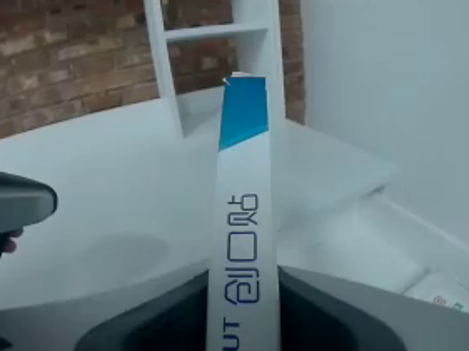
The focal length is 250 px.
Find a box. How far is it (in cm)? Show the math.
Position in the image: (239, 263)
Endpoints: (212, 263), (276, 263)
Span in pixels = 276 - 212 = 64 px
True span ~ 2.4 cm
Depth = focal length * true span / span in pixels = 250 * 2.4 / 64 = 9.4 cm
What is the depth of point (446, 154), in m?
0.55
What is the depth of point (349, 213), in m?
0.38
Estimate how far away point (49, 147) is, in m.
0.61
